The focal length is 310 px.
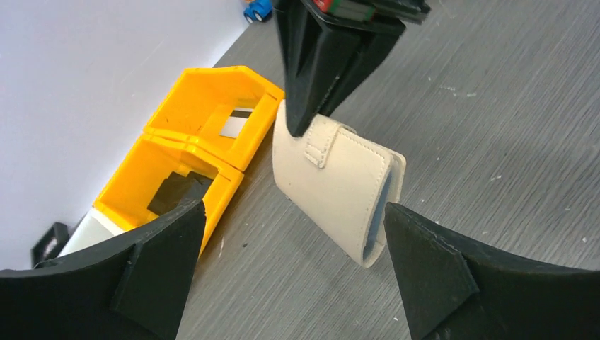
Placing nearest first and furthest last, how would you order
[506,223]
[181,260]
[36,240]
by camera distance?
[181,260] → [506,223] → [36,240]

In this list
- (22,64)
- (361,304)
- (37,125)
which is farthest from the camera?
(37,125)

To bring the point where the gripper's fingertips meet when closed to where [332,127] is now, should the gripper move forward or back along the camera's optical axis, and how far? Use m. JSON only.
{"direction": "forward", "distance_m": 0.033}

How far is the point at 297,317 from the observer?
284 mm

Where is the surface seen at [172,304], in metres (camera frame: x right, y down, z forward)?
(-0.046, 0.049, 0.110)

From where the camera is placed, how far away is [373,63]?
17.6 centimetres

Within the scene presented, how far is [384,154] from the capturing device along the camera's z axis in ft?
0.513

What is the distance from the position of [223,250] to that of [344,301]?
0.536ft

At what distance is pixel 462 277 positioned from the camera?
3.13 inches

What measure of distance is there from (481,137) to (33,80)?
2.037ft

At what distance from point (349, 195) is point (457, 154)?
164mm

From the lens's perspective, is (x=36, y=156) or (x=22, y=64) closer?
(x=22, y=64)

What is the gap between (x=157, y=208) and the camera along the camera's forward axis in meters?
0.445

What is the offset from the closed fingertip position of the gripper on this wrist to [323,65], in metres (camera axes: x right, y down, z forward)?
(0.016, -0.074, 0.011)

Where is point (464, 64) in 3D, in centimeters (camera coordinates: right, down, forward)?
(17.7, -11.4, 32.6)

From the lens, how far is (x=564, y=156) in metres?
0.240

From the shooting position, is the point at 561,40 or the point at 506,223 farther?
the point at 561,40

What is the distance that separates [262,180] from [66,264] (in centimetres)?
31.7

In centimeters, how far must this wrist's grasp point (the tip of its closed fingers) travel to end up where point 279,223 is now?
20.1

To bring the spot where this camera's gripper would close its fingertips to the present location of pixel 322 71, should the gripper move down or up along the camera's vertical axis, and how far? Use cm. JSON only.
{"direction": "up", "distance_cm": 7.2}

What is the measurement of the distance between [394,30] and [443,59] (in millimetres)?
217

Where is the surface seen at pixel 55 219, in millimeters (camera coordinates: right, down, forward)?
(-465, 92, 575)

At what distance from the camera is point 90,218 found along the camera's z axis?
397 mm

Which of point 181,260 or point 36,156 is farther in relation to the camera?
point 36,156

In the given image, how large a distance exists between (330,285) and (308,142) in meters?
0.154

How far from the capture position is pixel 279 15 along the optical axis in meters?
0.187

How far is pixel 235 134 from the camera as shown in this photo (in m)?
0.454
